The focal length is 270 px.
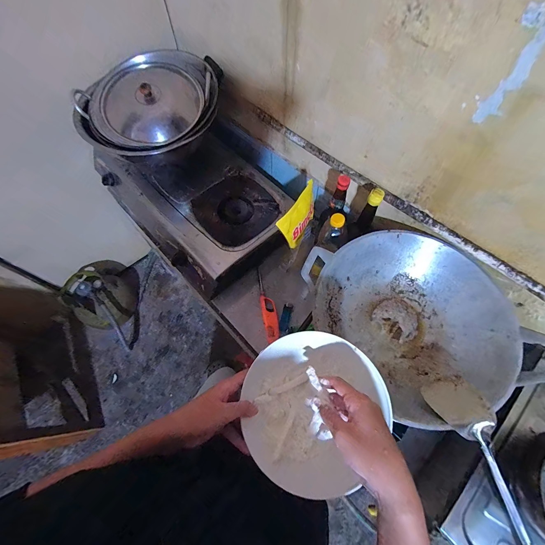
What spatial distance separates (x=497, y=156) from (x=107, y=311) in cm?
145.4

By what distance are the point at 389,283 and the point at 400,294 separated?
0.120 ft

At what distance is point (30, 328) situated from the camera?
129.3 cm

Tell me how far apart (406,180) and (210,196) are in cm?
54.5

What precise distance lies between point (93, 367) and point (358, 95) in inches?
60.70

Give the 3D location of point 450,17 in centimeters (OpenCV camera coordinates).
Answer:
(26.3, -37.6, 40.3)

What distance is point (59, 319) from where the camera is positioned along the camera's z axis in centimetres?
134.8

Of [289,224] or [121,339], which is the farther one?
[121,339]

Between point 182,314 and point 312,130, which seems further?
point 182,314

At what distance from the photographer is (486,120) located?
44.3cm

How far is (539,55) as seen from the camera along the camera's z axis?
14.27 inches

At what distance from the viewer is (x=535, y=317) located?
0.587m

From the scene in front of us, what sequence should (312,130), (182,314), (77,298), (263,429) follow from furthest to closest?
(182,314) > (77,298) > (312,130) > (263,429)

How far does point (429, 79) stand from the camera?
47.4 cm

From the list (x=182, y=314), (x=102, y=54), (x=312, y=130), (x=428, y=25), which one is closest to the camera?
(x=428, y=25)

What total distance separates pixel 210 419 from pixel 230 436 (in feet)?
0.133

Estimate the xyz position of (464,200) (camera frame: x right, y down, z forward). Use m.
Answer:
(0.388, -0.146, 0.553)

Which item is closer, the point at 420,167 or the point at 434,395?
the point at 434,395

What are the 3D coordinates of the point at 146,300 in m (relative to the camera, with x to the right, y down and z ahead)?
(-0.664, 0.147, 1.443)

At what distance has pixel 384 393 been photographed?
1.153 ft

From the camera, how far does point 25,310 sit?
1.259 metres

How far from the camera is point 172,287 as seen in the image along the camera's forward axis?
149.2cm

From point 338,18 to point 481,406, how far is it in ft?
2.481
